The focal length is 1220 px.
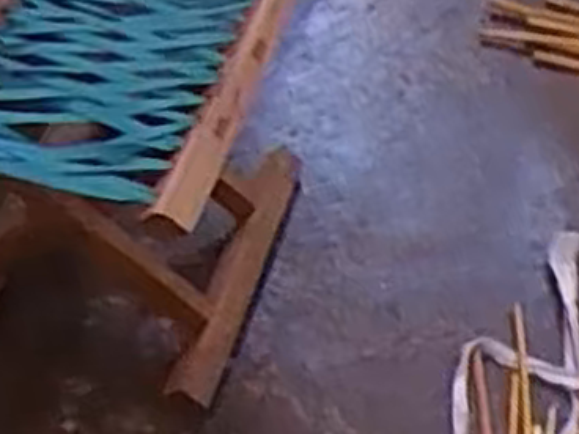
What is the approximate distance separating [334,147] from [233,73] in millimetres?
278

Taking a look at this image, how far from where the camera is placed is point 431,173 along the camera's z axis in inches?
45.58

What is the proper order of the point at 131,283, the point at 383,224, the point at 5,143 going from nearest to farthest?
the point at 5,143
the point at 131,283
the point at 383,224

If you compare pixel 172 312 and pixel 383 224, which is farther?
pixel 383 224

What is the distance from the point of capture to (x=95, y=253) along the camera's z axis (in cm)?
100.0

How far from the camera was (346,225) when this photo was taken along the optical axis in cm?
111.1

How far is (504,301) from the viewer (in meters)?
1.05

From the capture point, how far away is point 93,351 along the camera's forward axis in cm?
102.2

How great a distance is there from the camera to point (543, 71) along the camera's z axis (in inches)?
48.93

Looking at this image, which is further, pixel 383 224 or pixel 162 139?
pixel 383 224

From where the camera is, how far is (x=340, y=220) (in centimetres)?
111.6

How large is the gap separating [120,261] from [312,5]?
0.45 metres

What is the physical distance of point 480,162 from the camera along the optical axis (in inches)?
45.62

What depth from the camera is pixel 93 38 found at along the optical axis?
0.97 meters

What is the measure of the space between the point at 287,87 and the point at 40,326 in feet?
1.22

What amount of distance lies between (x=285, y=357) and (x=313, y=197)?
0.608 feet

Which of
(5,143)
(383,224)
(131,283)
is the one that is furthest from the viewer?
(383,224)

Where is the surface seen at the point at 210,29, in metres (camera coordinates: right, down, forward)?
(-0.064, -0.151, 0.971)

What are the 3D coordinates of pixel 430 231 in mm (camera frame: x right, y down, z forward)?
(129, 14, 1111)

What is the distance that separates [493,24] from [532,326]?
1.313 ft

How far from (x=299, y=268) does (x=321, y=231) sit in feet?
0.16

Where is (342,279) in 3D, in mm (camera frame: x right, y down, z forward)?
(46, 54, 1069)

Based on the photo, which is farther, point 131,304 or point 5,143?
point 131,304
